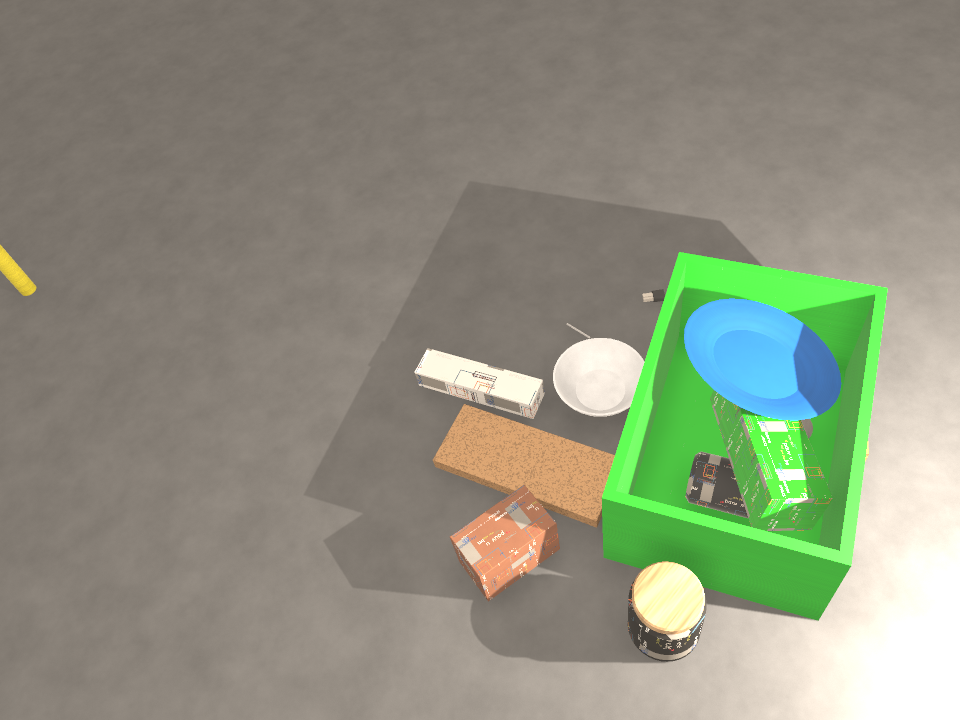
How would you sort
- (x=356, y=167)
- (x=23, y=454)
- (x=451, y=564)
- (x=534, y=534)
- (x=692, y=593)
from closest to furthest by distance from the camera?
(x=692, y=593), (x=534, y=534), (x=451, y=564), (x=23, y=454), (x=356, y=167)

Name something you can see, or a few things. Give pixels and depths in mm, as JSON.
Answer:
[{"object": "box", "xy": [506, 542], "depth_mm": 995}, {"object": "plate", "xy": [762, 359], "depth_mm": 1041}]

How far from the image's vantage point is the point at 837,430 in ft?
3.605

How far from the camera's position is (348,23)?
1858 mm

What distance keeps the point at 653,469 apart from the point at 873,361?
30.6 cm

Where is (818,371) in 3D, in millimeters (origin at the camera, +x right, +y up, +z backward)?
(423, -14, -1033)

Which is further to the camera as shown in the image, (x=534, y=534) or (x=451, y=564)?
(x=451, y=564)

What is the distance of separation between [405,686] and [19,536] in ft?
2.032

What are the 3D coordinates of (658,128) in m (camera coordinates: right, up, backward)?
(0.327, 0.424, -1.515)

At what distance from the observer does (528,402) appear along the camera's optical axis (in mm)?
1160

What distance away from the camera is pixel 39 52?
1.961 m

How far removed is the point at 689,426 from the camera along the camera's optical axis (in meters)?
1.143

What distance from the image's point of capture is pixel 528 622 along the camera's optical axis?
101.7cm

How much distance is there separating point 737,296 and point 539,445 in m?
0.337

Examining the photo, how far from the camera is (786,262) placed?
1293 mm

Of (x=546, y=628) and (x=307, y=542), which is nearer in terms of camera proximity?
(x=546, y=628)

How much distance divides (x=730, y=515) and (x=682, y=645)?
20.7 cm

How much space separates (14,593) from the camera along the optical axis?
113.4cm
